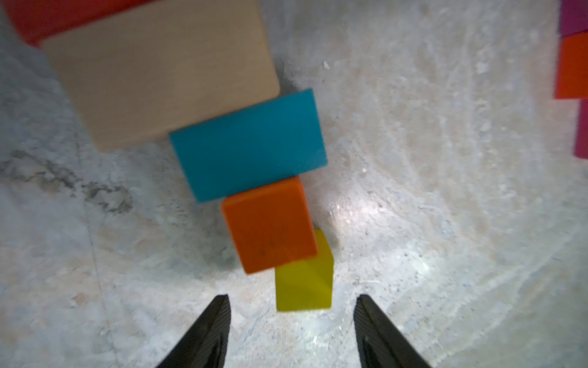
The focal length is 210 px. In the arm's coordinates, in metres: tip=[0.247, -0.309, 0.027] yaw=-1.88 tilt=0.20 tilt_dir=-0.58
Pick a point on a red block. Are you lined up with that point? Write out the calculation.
Red block: at (58, 21)
Where the gripper would land: (288, 273)
Gap right in the image ~ -0.066 m
Gap up in the image ~ 0.101 m
Image right, in the arm's axes = (cos(yaw), sin(yaw)) = (cos(-1.88), sin(-1.88)) = (-0.304, -0.953)
Image up, in the arm's axes = (-sin(yaw), cos(yaw)) = (0.953, -0.304)
Move = gap right * image right + gap up * image up = -0.066 * (-0.304, -0.953) + 0.101 * (0.953, -0.304) = (0.116, 0.032) m
New position = tip + move = (0.247, -0.309) + (0.116, 0.032) = (0.363, -0.277) m
Distance to move = sqrt(0.116**2 + 0.032**2) = 0.120 m
Lined up (within 0.02 m)? 0.120 >= 0.02, so no
